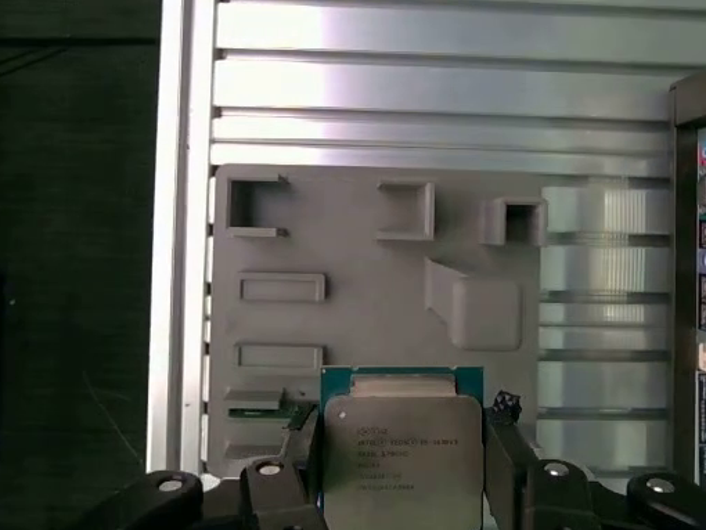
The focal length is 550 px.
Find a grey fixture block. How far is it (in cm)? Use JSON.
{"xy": [478, 307], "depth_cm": 22.5}
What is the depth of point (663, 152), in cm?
37.7
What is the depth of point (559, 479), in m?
0.107
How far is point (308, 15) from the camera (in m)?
0.374
